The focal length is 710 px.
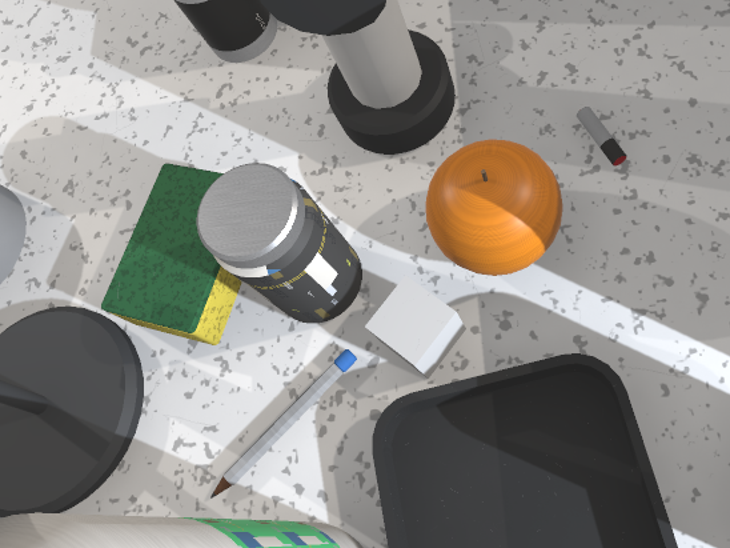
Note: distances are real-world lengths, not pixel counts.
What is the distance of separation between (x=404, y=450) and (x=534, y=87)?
0.842ft

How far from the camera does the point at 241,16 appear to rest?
20.43 inches

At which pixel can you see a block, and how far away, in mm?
[416,326], 408 mm

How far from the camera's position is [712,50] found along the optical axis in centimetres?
45.3

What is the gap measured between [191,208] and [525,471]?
0.27 metres

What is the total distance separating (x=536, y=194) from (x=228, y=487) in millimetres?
252

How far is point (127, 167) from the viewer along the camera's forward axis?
1.821ft

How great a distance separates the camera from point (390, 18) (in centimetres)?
40.1

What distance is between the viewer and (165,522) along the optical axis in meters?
0.26

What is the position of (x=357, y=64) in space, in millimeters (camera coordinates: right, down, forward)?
(-4, -126, 423)

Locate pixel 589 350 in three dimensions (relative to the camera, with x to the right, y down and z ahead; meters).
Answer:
(0.132, 0.045, 0.414)

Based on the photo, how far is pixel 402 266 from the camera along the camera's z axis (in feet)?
1.52

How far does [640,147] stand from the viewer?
0.45m

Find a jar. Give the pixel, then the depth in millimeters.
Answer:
[279, 243], 361 millimeters

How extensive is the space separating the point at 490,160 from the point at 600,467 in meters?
0.18

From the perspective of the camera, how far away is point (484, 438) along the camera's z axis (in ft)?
1.35
